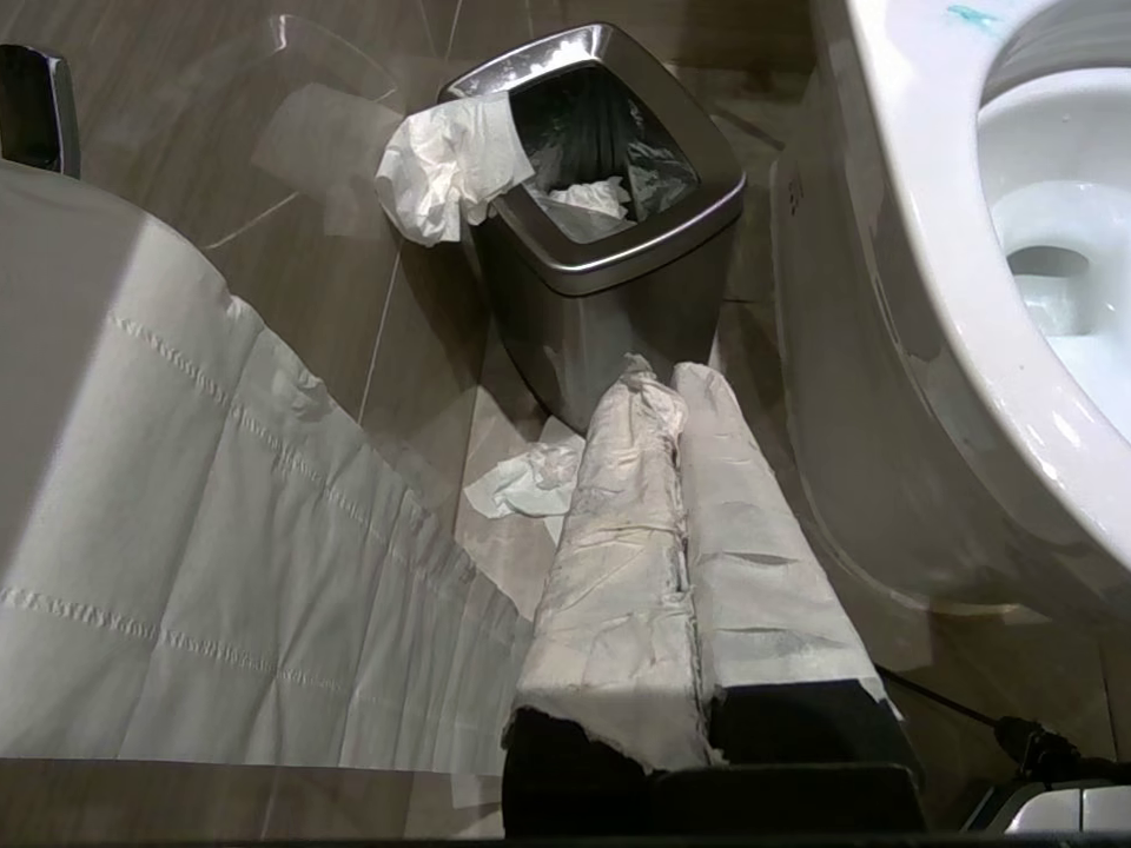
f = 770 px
(1) Width of the tissue at (456, 163) please. Use cm. Leave out the unit.
Solution: 10.5
(2) The tissue at (456, 163) is how far from the camera? Use cm. Leave out the unit.
Solution: 55.2
